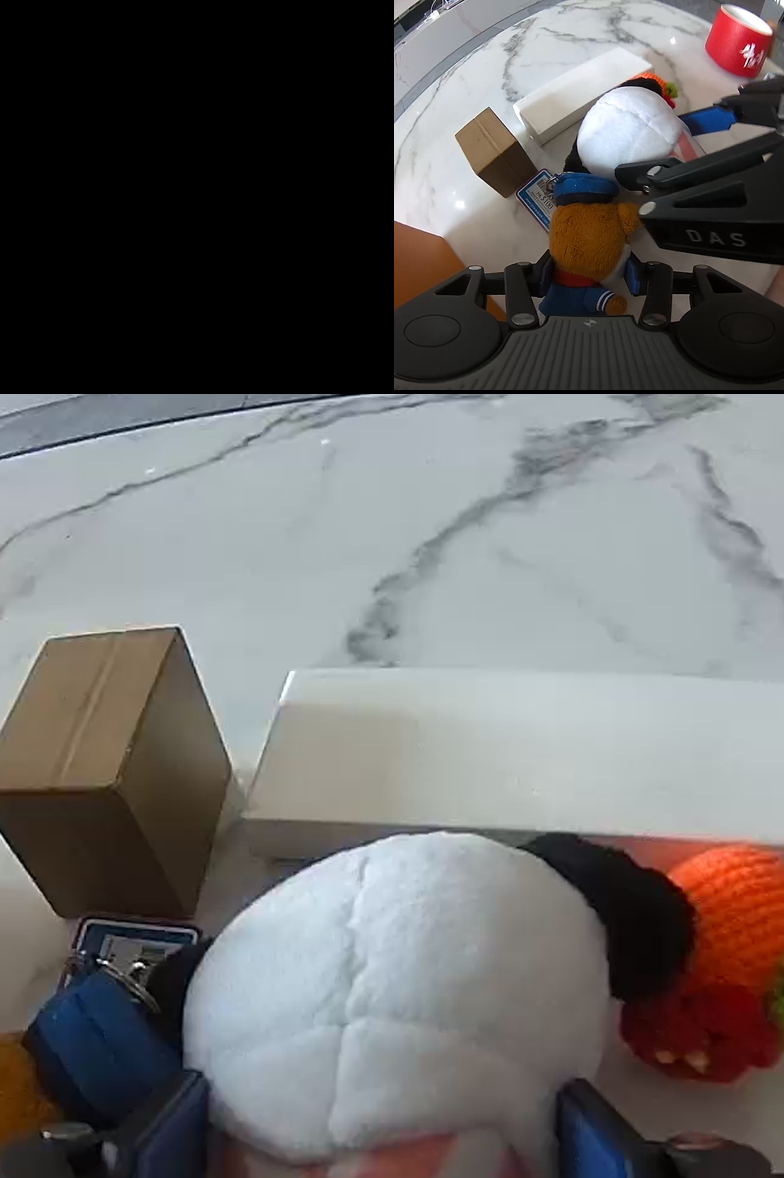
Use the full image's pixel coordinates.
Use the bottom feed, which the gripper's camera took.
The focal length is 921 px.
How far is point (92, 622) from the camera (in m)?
0.342
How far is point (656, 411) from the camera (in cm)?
39.2
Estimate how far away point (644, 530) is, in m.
0.330
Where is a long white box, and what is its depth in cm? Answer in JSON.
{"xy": [547, 766], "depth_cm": 22.5}
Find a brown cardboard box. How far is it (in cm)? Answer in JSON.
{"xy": [113, 766], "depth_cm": 20.6}
